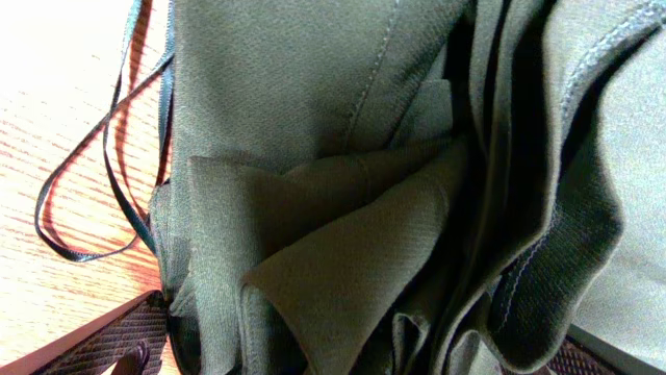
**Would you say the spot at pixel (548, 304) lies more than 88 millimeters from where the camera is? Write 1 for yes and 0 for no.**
0

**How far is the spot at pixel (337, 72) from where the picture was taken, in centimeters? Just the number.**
8.1

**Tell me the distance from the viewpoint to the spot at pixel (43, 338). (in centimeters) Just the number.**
11.5

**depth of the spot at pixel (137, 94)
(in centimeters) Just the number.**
9.1

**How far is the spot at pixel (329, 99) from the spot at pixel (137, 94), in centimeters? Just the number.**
5.2

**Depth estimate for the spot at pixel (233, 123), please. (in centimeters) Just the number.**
8.0

